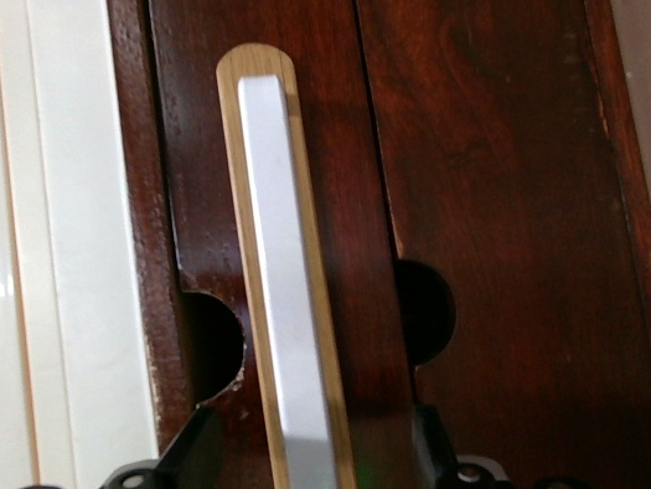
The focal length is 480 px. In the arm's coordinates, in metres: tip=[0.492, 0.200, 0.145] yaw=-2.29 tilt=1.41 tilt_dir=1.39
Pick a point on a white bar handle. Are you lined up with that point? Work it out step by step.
White bar handle: pixel (289, 354)
Going straight down, the gripper lands at: (338, 396)
Error right in the image ≈ 0.000 m
Error up in the image ≈ 0.028 m
Image right, in the arm's axes = (cos(yaw), sin(yaw)) = (cos(-2.29), sin(-2.29)) = (-0.659, -0.752)
Image up, in the arm's axes = (-sin(yaw), cos(yaw)) = (0.752, -0.659)
Move = error right × image right + error up × image up = 0.000 × (-0.659, -0.752) + 0.028 × (0.752, -0.659) = (0.021, -0.018) m
Target = tip + move = (0.492, 0.200) + (0.021, -0.018) = (0.513, 0.182) m
Distance to move = √(0.021² + (-0.018)²) = 0.028 m
Lined up (within 0.02 m)? 0.028 ≥ 0.02, so no
